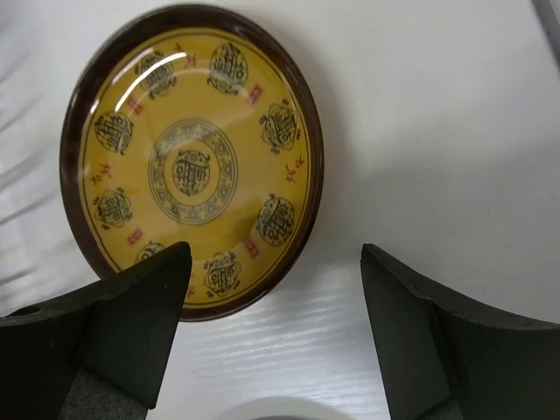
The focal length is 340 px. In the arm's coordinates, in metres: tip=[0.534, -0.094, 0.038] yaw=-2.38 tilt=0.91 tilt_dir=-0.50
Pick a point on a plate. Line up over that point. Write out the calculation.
Plate: at (191, 143)
Going straight down, the gripper lands at: (279, 249)
Error right in the picture: about -0.051 m
Error up in the picture: about 0.051 m
Picture right, in the arm's axes = (cos(yaw), sin(yaw)) = (cos(-2.38), sin(-2.38)) = (-0.724, -0.690)
Picture up, in the arm's axes = (-sin(yaw), cos(yaw)) = (0.690, -0.724)
Move = error right * picture right + error up * picture up = -0.051 * (-0.724, -0.690) + 0.051 * (0.690, -0.724) = (0.072, -0.002) m
Goal = tip + move = (0.534, -0.094) + (0.072, -0.002) = (0.606, -0.096) m
Length of the move = sqrt(0.072^2 + (-0.002)^2) = 0.072 m
Already lined up (within 0.02 m)? 0.072 >= 0.02, so no
